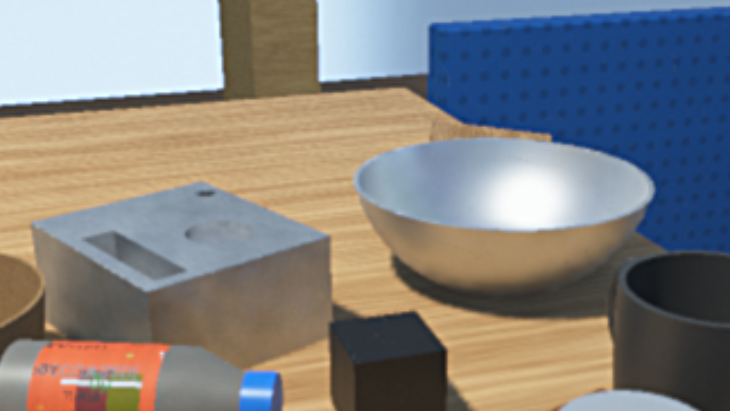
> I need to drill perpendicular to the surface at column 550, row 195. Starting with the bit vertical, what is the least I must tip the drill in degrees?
55
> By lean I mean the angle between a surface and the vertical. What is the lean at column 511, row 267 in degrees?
31
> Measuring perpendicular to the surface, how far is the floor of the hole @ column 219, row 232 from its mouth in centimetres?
0.4
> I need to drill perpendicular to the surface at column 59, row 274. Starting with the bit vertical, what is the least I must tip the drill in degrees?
90
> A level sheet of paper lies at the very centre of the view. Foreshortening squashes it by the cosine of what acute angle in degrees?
71
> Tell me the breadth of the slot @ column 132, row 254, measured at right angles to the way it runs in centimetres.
1.8
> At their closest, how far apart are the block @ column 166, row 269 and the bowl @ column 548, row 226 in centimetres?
4.4
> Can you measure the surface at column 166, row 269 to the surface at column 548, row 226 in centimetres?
27.3
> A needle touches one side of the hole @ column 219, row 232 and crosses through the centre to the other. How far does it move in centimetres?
3.6
